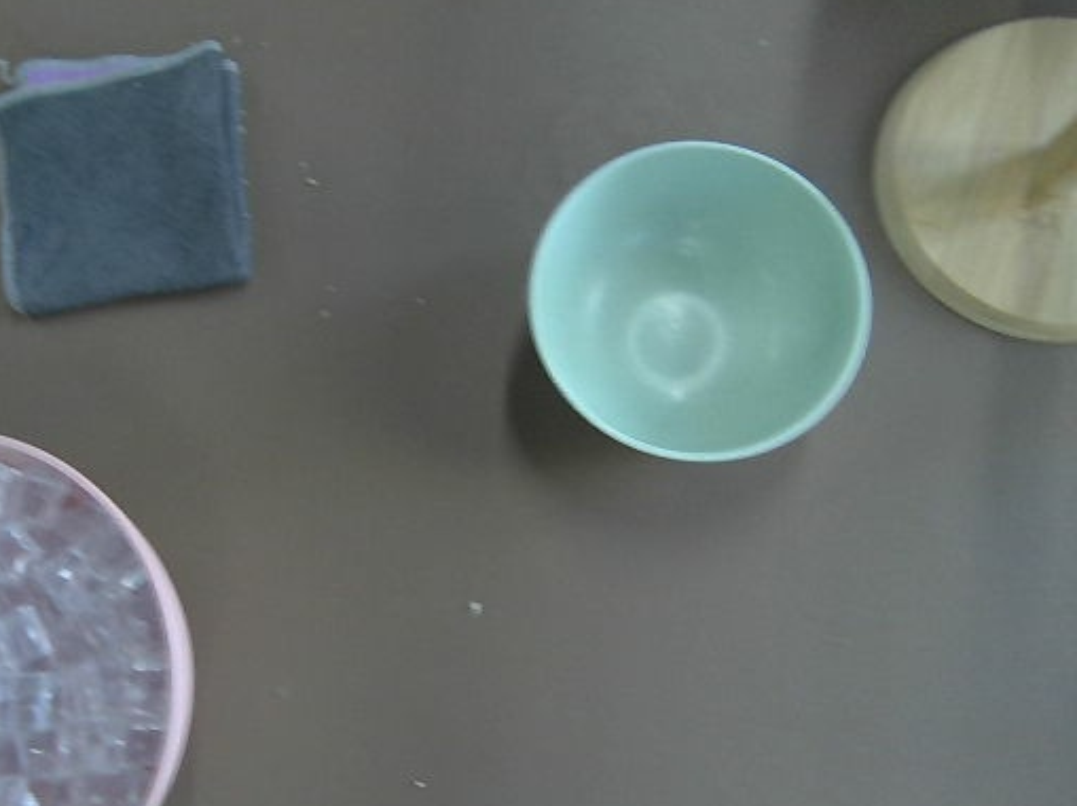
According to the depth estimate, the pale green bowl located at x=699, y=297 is 0.430 meters from the camera.
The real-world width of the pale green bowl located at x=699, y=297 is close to 0.134 meters.
